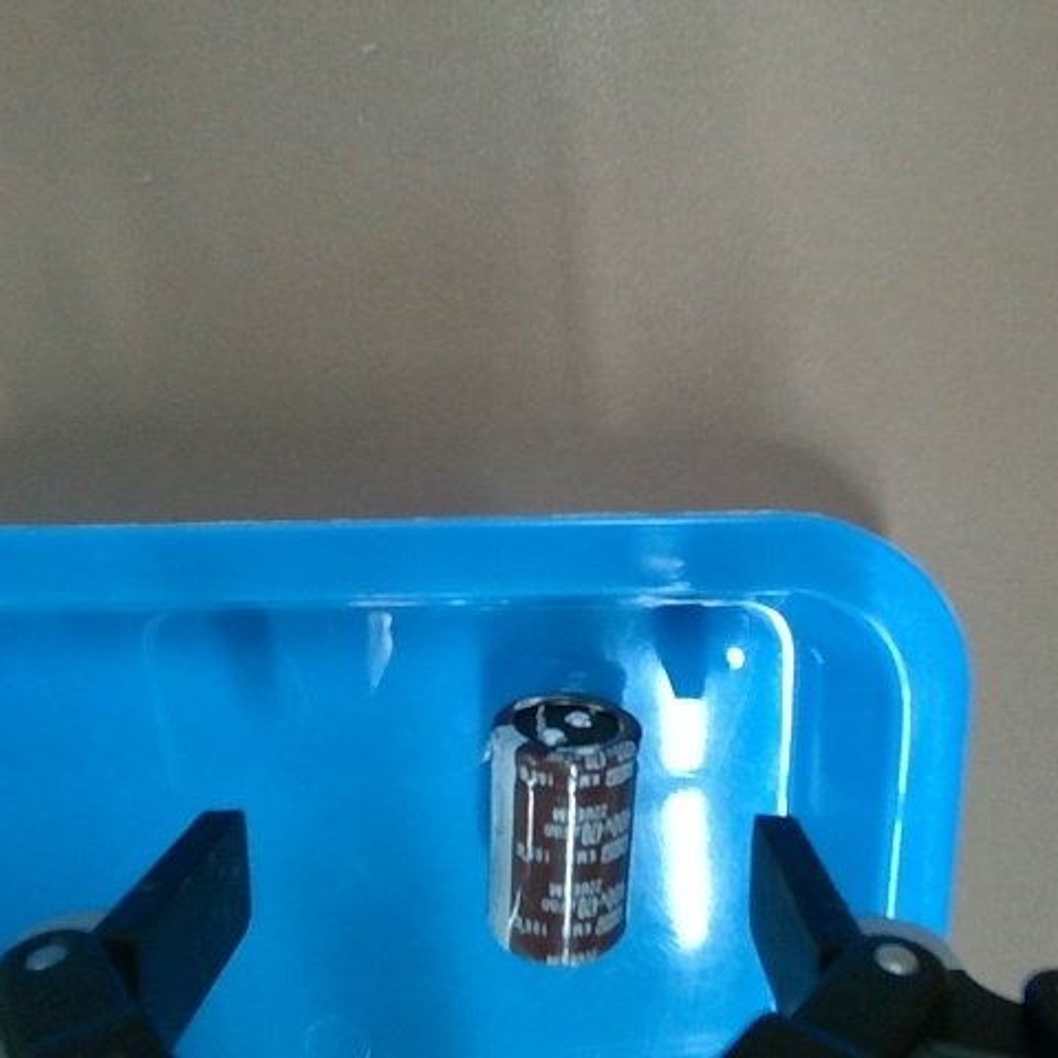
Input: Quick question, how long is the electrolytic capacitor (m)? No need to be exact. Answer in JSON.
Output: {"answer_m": 0.05}
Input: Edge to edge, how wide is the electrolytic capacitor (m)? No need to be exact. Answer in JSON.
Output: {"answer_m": 0.03}
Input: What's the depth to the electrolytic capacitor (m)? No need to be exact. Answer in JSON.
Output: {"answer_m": 0.16}
